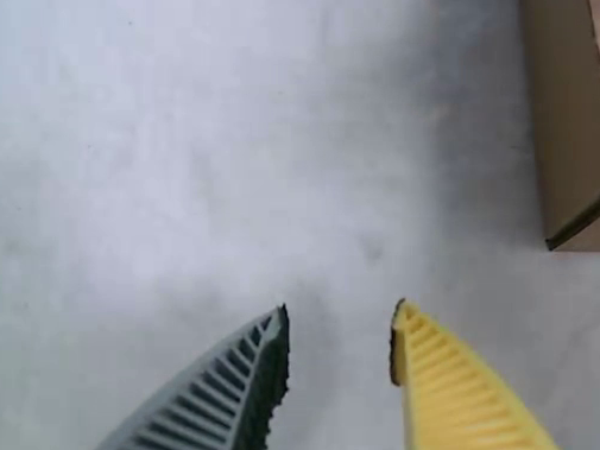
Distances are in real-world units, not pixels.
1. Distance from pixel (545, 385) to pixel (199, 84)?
Roughly 0.152 m.
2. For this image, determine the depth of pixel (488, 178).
Roughly 0.180 m.
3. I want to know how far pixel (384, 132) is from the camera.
Roughly 0.187 m.
